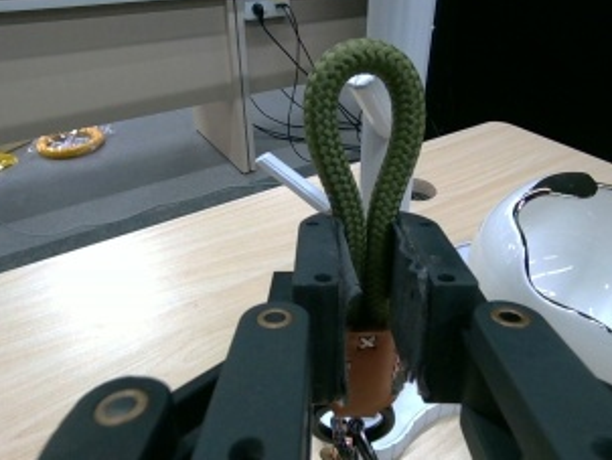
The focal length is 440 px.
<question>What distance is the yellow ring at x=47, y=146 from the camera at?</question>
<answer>191.9 cm</answer>
